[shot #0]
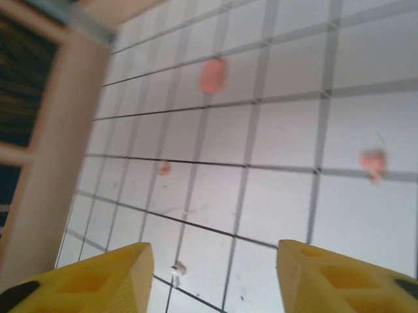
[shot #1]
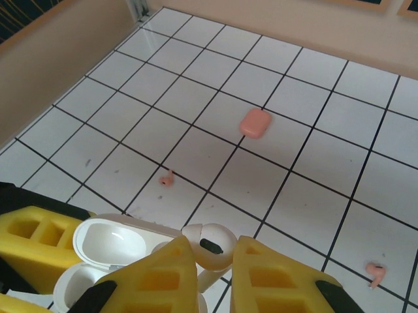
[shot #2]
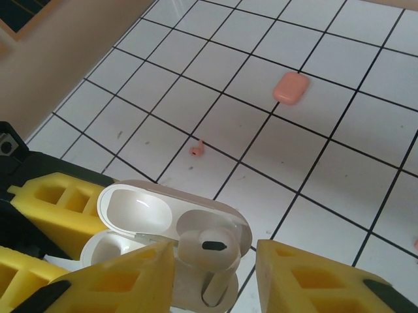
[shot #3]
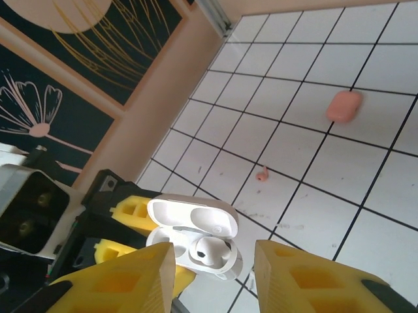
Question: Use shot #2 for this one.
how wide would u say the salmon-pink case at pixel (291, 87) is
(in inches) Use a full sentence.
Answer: The salmon-pink case at pixel (291, 87) measures 1.8 inches across.

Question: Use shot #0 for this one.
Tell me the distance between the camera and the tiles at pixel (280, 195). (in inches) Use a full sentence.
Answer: Relative to the camera, the tiles at pixel (280, 195) sit at a depth of 13.1 inches.

